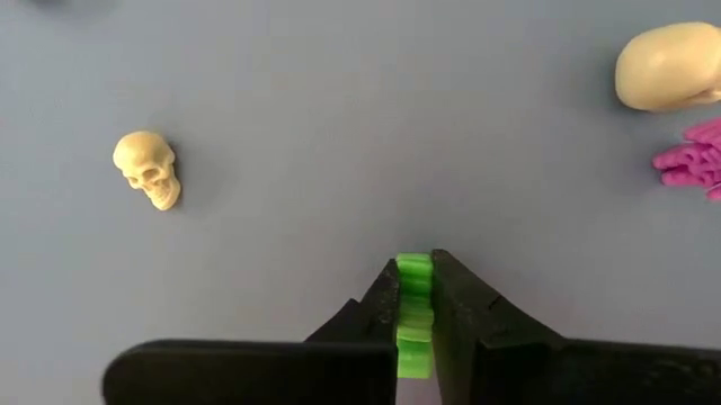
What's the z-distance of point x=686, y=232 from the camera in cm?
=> 10.1 cm
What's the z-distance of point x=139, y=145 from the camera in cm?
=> 10.9 cm
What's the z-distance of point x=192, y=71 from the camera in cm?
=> 11.8 cm
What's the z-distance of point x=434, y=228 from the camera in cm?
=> 11.0 cm
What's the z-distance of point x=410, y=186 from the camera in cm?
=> 11.0 cm
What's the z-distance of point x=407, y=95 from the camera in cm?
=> 10.9 cm
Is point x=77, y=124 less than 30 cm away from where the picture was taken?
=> yes
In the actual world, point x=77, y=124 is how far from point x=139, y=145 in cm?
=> 3.5 cm
